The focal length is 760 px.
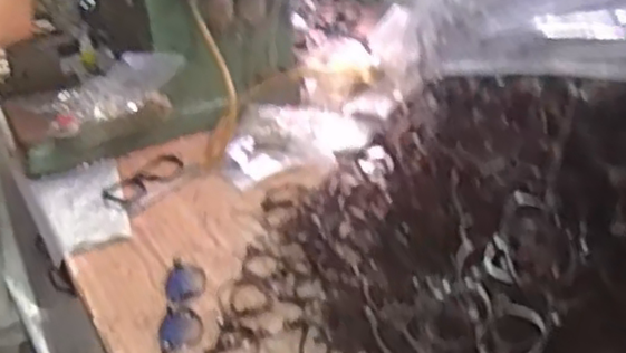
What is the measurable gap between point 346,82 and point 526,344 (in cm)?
91.9

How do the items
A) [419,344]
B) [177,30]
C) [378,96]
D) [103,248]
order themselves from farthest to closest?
[378,96] > [177,30] > [103,248] > [419,344]

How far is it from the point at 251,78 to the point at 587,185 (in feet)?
2.788

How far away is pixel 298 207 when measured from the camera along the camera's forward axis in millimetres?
1108

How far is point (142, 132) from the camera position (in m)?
1.302

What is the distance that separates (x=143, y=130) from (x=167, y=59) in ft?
0.429

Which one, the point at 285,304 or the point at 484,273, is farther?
the point at 285,304

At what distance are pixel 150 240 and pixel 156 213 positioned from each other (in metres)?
0.067

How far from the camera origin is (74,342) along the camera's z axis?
1387 millimetres

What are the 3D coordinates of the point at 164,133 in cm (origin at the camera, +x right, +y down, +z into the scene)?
(-26.5, -7.7, 133.8)

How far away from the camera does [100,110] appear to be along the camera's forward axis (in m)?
1.243

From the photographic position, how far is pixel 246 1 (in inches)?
49.83

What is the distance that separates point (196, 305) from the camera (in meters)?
0.914

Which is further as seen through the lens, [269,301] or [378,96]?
[378,96]

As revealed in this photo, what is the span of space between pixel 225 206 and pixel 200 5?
344mm

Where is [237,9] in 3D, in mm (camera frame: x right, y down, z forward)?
(-129, -283, 1274)

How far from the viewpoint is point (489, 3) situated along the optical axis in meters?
0.871

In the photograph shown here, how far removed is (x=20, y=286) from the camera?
138.3 centimetres

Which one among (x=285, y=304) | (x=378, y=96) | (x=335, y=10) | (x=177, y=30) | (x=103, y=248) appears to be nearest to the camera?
(x=285, y=304)

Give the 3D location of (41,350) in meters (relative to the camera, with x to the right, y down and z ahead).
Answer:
(-0.483, 0.309, 1.325)

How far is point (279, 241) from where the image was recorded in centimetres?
105.7

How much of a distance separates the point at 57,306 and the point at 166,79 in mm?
485
